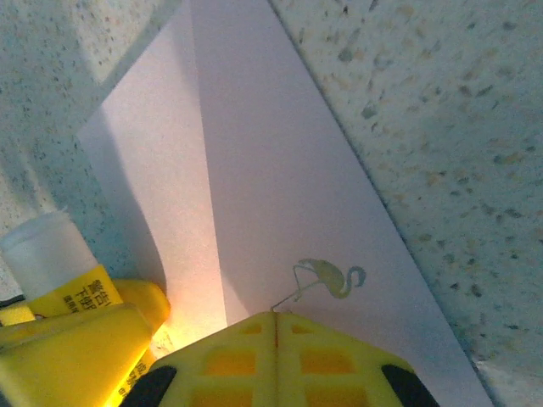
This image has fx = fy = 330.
Q: Camera distance of the envelope at <279, 170> in mm? Tell me briefly.
A: Around 108 millimetres.
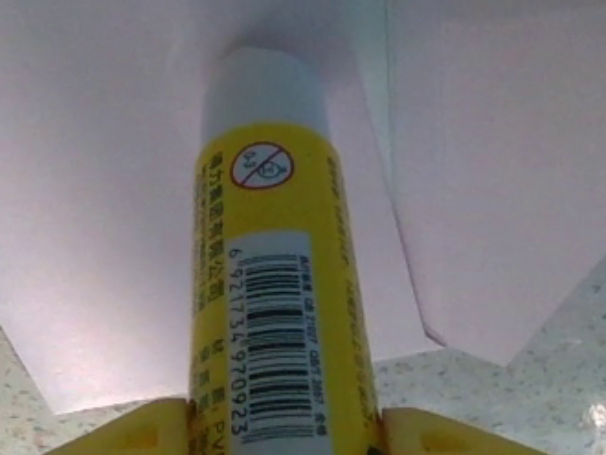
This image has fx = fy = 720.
Q: Camera distance of the yellow cylindrical glue stick at <263, 279> in mm? Tell me briefly.
A: Around 91 millimetres.
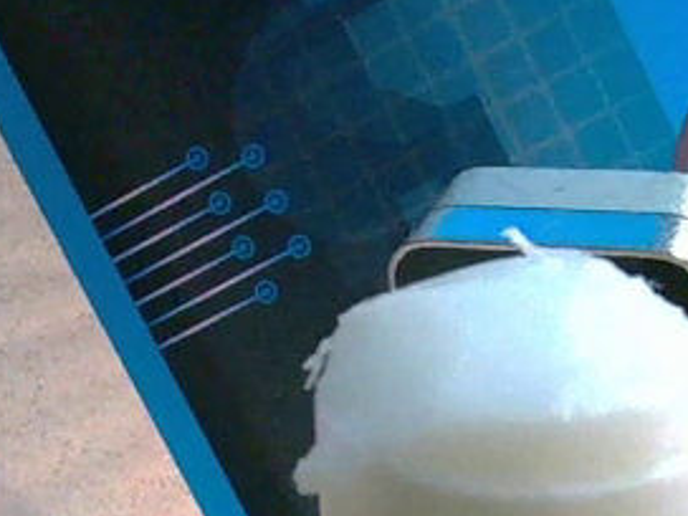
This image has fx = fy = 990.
Q: Camera distance of pixel <239, 36> in mm? Tell me briefly.
A: Around 743 millimetres.
